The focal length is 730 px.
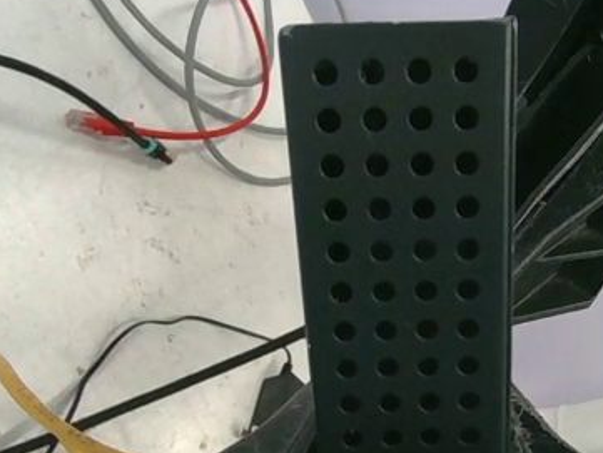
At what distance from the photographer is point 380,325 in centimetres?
8.9

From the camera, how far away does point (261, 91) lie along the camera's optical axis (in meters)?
0.691

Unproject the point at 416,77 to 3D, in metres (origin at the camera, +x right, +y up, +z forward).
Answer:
(0.013, 0.017, 0.082)

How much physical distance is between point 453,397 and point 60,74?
0.525 m

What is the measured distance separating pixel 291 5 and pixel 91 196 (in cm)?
38.6

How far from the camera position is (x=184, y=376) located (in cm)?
55.0

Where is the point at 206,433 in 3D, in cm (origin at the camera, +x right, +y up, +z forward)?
(-7.0, -15.5, 55.0)

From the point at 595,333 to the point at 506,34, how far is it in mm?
880

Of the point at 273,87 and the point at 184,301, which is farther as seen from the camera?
the point at 273,87

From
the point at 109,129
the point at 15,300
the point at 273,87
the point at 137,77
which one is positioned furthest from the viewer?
the point at 273,87

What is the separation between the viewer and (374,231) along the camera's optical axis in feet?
0.279

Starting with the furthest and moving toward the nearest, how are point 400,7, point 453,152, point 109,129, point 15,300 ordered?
1. point 400,7
2. point 109,129
3. point 15,300
4. point 453,152

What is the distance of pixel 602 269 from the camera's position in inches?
9.29

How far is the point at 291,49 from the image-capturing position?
83mm

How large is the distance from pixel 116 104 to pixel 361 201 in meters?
0.535

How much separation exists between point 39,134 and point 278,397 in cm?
25.5

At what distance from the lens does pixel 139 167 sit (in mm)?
591

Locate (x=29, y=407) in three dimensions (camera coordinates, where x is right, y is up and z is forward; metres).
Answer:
(-0.156, -0.106, 0.450)

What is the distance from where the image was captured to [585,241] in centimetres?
22.9

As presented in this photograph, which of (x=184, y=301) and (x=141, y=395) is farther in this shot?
(x=184, y=301)

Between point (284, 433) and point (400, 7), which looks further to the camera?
point (400, 7)

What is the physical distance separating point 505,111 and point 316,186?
0.91 inches

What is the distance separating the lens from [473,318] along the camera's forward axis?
85mm
